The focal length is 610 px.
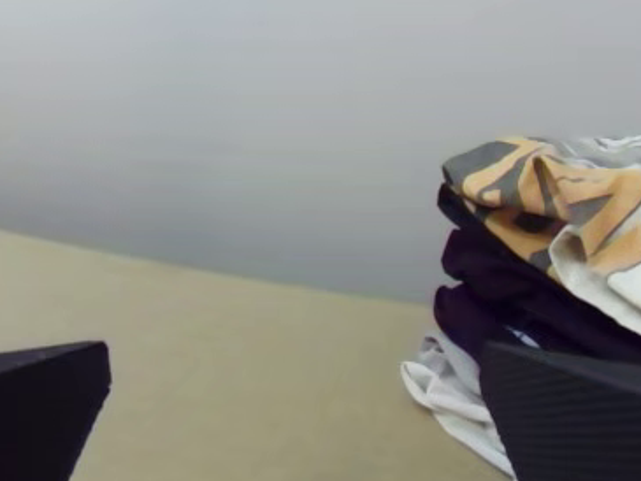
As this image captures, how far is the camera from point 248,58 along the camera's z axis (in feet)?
2.292

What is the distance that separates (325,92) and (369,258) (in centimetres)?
20.1

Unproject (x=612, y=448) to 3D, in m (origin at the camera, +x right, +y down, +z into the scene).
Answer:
(0.037, 0.027, 0.068)

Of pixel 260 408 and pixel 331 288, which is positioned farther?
pixel 331 288

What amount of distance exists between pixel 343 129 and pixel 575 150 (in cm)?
36.6

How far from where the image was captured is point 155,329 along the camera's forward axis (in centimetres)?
48.4

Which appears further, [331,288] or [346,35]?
[331,288]

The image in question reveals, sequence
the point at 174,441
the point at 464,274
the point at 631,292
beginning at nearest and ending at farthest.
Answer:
the point at 631,292, the point at 174,441, the point at 464,274

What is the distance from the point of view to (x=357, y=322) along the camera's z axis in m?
0.530

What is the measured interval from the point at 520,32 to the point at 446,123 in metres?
0.132

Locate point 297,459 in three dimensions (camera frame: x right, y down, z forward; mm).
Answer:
(-12, 125, 330)

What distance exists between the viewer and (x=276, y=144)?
2.339 feet

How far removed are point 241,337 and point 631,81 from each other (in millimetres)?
482

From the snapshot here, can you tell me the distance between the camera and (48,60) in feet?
2.578

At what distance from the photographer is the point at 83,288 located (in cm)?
55.0

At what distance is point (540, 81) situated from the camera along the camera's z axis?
0.608 meters

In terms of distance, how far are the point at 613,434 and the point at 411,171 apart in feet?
2.023

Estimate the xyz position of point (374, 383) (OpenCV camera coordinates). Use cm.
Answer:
(3.9, 10.2, 42.2)

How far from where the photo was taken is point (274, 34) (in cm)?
68.3

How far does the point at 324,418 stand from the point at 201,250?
44.2cm

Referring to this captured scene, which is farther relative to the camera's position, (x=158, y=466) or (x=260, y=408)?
(x=260, y=408)

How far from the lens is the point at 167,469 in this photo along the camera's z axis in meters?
0.307

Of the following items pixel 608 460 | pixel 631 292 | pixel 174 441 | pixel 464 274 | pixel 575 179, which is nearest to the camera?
pixel 608 460
